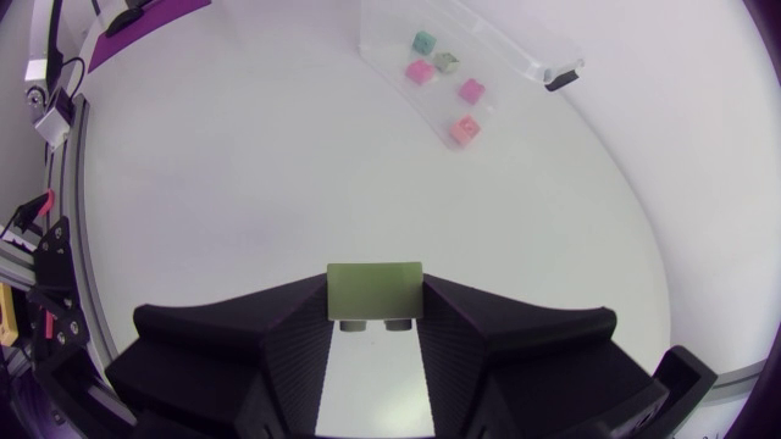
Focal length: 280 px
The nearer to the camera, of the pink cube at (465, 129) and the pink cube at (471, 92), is the pink cube at (471, 92).
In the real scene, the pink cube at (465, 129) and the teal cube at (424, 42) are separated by 12 cm, point to point.
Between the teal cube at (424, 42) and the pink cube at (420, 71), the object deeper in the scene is the pink cube.
